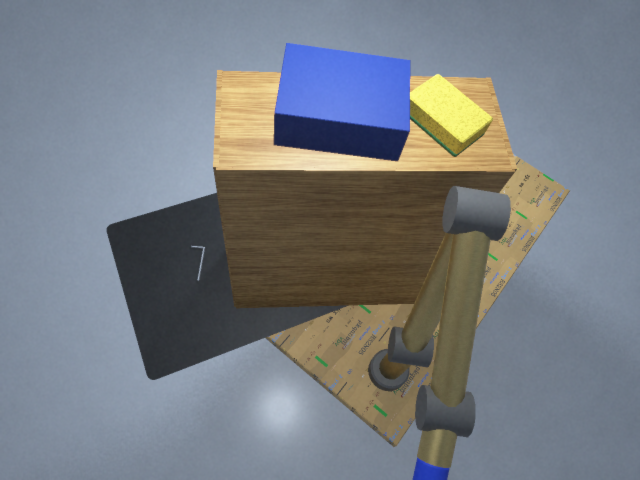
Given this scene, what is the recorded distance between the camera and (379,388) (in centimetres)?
104.0

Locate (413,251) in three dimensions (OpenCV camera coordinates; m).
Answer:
(0.165, 0.020, 0.893)

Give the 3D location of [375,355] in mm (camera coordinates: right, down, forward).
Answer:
(114, 238, 1044)

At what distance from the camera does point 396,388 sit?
1025 millimetres

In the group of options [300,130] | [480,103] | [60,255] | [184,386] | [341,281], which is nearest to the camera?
[300,130]

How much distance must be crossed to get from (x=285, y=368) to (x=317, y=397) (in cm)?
14.7

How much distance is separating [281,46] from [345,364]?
187.0 cm

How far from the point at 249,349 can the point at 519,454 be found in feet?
3.214

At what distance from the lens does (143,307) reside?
1.076m

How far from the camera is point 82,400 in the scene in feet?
5.402

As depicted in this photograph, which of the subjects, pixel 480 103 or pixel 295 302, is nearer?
pixel 480 103

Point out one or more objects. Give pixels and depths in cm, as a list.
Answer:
- sponge [447,115]: 67.4 cm

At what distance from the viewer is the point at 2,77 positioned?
221.9 centimetres

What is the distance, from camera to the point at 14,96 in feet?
7.146

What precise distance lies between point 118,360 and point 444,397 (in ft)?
4.428

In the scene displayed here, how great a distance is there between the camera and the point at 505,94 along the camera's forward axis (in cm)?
247.0

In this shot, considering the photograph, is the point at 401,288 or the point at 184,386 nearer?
the point at 401,288

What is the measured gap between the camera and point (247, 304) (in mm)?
1078
